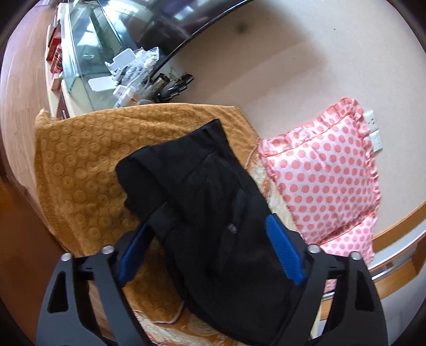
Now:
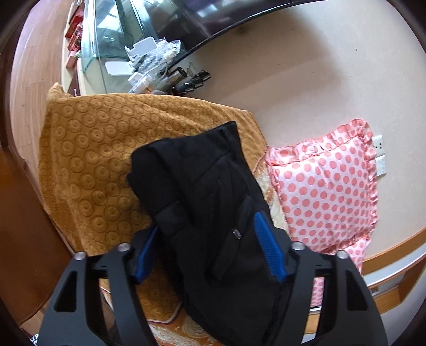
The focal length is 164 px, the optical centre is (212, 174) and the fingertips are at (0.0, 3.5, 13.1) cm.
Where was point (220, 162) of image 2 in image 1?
[206, 160]
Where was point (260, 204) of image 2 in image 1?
[255, 197]
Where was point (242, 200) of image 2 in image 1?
[235, 195]
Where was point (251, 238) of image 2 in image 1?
[250, 232]
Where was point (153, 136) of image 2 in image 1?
[137, 146]
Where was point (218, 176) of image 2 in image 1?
[206, 174]
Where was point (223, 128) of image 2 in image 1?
[207, 127]
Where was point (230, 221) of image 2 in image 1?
[224, 217]
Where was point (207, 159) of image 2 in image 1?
[192, 159]
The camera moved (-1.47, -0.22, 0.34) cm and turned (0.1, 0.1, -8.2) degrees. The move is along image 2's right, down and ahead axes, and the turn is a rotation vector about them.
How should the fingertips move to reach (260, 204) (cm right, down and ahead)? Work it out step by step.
Match in image 1: (255, 197)
Lens distortion: small
Corrected for the turn = (255, 197) rotated by (-0.1, -0.1, 8.2) degrees = (251, 203)
Parallax in x = 251 - 260 = -9 px, too small to triangulate
Estimated depth ~ 23.6 cm
Right of the camera ~ 7.1 cm
Down from the camera ~ 4.6 cm
Offset = (right, down, depth) - fingertips = (7.1, 4.6, 23.6) - (0.0, 3.5, 13.1) = (7.1, 1.1, 10.5) cm
Would closing now pinch that exact spot? no
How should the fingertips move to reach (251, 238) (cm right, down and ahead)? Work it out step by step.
Match in image 1: (250, 232)
Lens distortion: too large to triangulate
Estimated depth ~ 17.7 cm
Right of the camera ~ 4.5 cm
Down from the camera ~ 7.6 cm
Offset = (right, down, depth) - fingertips = (4.5, 7.6, 17.7) - (0.0, 3.5, 13.1) = (4.5, 4.1, 4.6) cm
Would closing now pinch that exact spot? no
